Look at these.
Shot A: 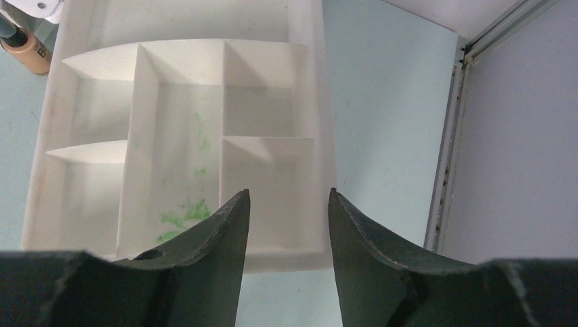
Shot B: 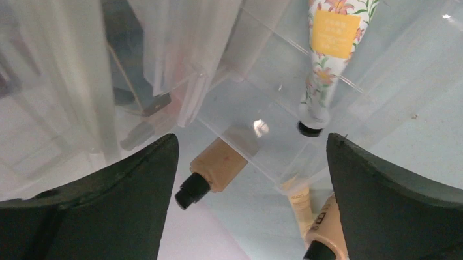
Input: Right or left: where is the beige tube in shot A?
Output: left
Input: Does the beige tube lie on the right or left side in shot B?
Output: right
